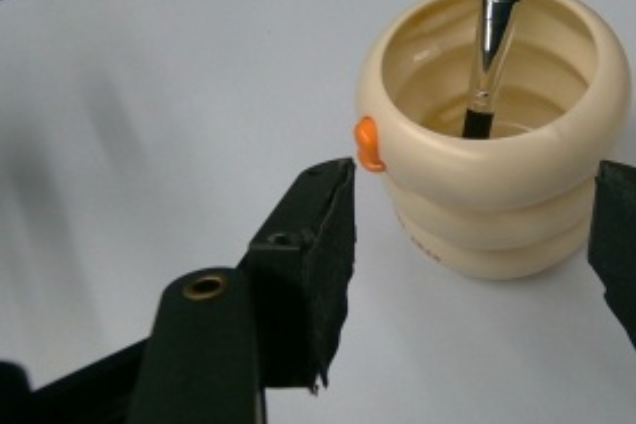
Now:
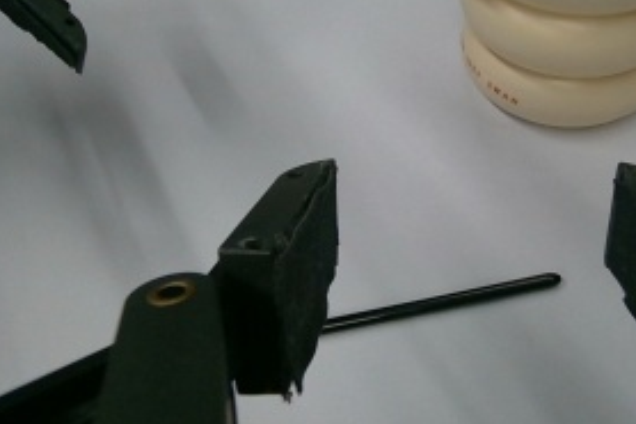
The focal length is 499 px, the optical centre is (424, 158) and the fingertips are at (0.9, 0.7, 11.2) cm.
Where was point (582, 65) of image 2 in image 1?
[492, 241]
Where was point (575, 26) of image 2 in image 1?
[476, 215]
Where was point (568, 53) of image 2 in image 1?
[475, 235]
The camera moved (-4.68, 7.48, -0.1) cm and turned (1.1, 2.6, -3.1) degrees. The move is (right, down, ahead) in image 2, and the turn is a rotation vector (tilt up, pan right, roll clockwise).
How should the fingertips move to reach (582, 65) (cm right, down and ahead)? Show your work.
Same point in image 1: (492, 241)
Lens distortion: small
Corrected for the turn = (492, 241) rotated by (-1.1, -2.6, 3.1) degrees = (464, 253)
Shift in y = 253 - 65 = 188 px
Pixels from centre = 253 - 158 = 95 px
Depth = (focal length · move down - pixels from centre · move ahead) / shift = (499 · 7.48 - 95 · (-0.1)) / 188 = (3732.52 - (-9.5)) / 188 = 3742.02 / 188 = 19.9 cm
Right of the camera = (x - centre x) · depth / focal length = (582 - 424) · 19.9 / 499 = 6.3 cm
Down from the camera = (y - centre y) · depth / focal length = (65 - 158) · 19.9 / 499 = -3.7 cm
From the fingertips = (right, down, depth) - fingertips = (6.3, -3.7, 19.9) - (0.9, 0.7, 11.2) = (5.4, -4.4, 8.7) cm
Would closing now pinch that exact spot? no
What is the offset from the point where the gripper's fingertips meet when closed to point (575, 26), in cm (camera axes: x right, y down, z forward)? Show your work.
Same point in image 1: (476, 215)
Lens distortion: small
Corrected for the turn = (476, 215) rotated by (-1.1, -2.6, 3.1) degrees = (450, 227)
Shift in y = 227 - 26 = 201 px
Pixels from centre = 227 - 158 = 69 px
Depth = (focal length · move down - pixels from centre · move ahead) / shift = (499 · 7.48 - 69 · (-0.1)) / 201 = (3732.52 - (-6.9)) / 201 = 3739.42 / 201 = 18.6 cm
Right of the camera = (x - centre x) · depth / focal length = (575 - 424) · 18.6 / 499 = 5.6 cm
Down from the camera = (y - centre y) · depth / focal length = (26 - 158) · 18.6 / 499 = -4.9 cm
From the fingertips = (right, down, depth) - fingertips = (5.6, -4.9, 18.6) - (0.9, 0.7, 11.2) = (4.7, -5.6, 7.4) cm
Would closing now pinch that exact spot? no
